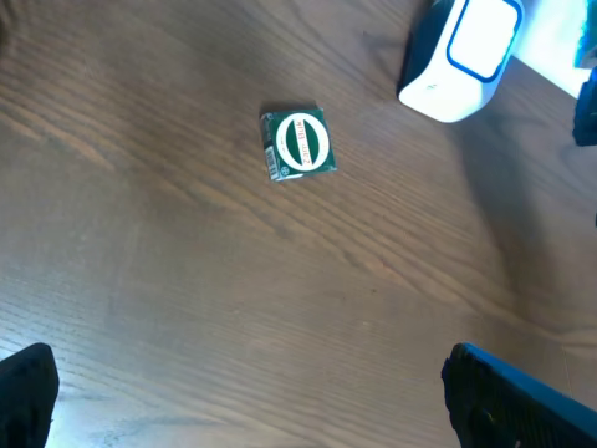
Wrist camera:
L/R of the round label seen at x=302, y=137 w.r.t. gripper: right
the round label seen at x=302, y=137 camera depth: 39.4 cm
